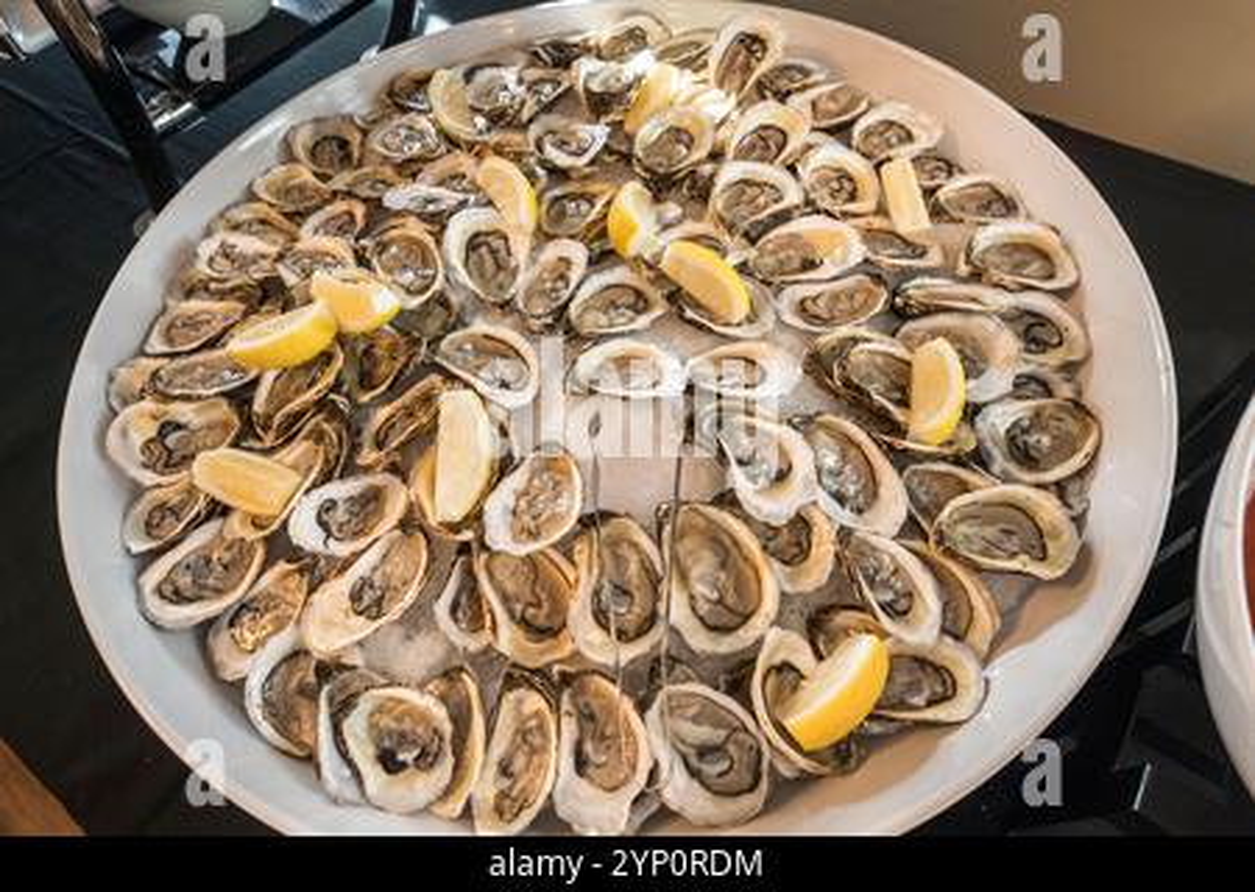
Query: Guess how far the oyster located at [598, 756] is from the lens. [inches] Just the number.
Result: 28.5
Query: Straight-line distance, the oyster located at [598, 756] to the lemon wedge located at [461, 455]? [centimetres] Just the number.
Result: 16.9
